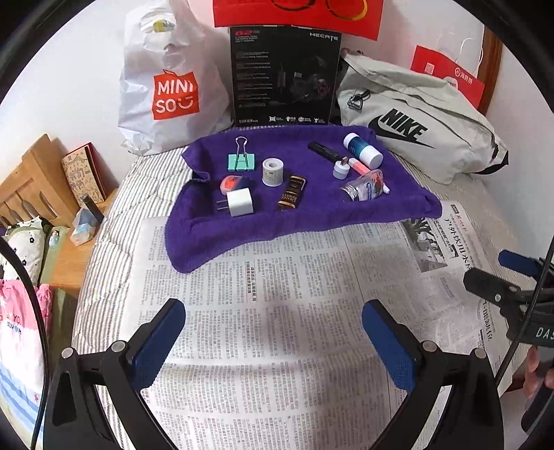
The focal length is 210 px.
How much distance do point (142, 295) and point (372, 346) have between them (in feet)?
0.838

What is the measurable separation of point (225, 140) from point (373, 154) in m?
0.255

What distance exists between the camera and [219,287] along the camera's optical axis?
22.0 cm

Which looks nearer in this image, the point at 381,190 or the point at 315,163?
the point at 381,190

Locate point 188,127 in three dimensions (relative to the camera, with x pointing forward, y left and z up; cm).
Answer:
(33.5, 16.0, 21.2)

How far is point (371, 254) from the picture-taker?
0.244 metres

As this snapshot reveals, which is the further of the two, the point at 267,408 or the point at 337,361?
the point at 337,361

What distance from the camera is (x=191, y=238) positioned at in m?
0.213

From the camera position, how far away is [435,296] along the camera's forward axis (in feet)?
0.672

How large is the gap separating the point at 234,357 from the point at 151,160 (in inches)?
15.49

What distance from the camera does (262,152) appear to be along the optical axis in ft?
1.159

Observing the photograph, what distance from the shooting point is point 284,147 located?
360 millimetres

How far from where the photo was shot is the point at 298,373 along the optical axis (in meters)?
0.161

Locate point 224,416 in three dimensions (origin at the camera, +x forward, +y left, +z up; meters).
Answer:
(0.138, 0.045, -0.159)

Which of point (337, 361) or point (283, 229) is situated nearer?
point (337, 361)

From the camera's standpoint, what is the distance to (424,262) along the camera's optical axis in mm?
236

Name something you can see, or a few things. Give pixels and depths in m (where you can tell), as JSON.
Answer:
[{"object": "clear bottle", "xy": [364, 187]}, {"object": "wooden bedside table", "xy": [69, 242]}, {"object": "white charger plug", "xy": [240, 203], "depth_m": 0.251}, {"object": "white Miniso bag", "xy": [166, 83], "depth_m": 0.248}, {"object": "white tape roll", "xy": [273, 172], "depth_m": 0.281}, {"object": "black stick", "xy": [324, 150], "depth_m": 0.343}]

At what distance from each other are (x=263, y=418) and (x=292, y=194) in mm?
261
